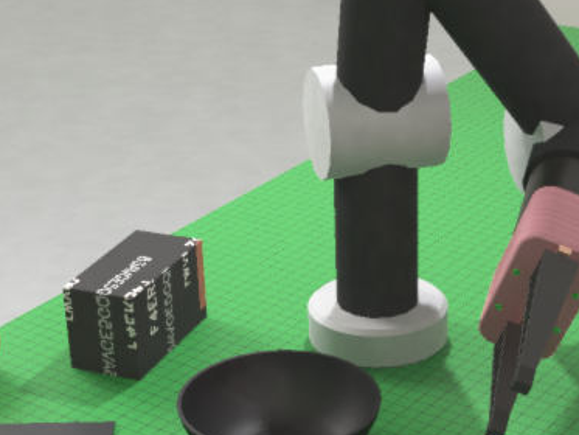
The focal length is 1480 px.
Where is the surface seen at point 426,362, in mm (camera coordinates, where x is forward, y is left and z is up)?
(1176, -108, -115)

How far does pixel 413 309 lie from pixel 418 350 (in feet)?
0.117

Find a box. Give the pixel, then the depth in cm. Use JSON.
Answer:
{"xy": [135, 303], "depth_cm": 114.1}

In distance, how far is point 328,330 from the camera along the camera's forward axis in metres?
1.171

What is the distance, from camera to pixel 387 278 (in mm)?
1160

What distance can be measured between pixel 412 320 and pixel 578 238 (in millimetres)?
220

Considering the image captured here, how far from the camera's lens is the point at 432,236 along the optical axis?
140.2 centimetres

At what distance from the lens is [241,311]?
4.171ft

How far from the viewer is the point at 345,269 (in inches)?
46.12

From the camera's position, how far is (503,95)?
3.625 feet

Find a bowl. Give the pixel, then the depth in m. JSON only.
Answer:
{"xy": [280, 412], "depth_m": 1.095}

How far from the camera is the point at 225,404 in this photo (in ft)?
3.564

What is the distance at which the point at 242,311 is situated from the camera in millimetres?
1271

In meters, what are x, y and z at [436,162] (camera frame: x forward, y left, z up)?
(1.137, -0.112, 0.042)
